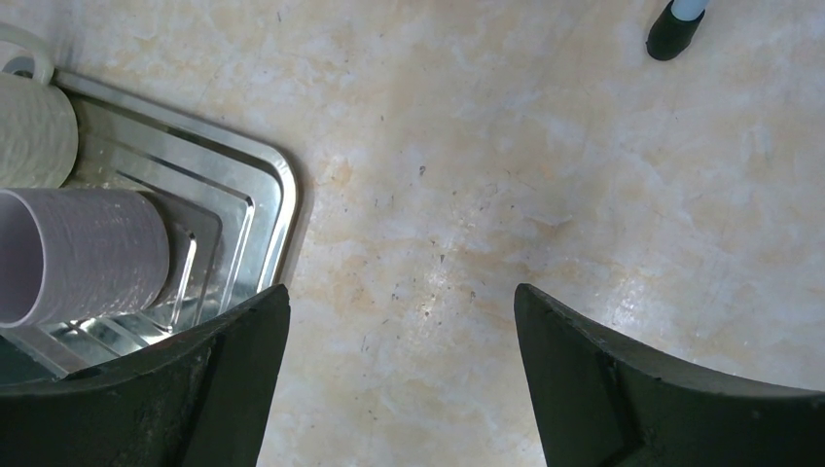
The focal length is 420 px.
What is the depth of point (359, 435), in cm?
28.8
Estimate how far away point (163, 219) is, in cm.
34.0
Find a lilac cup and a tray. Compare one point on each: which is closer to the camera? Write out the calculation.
Lilac cup: at (84, 242), depth ~ 27.5 cm
Tray: at (216, 179), depth ~ 32.0 cm
Comparison: 27.5 < 32.0
Closer: lilac cup
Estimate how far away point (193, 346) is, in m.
0.09
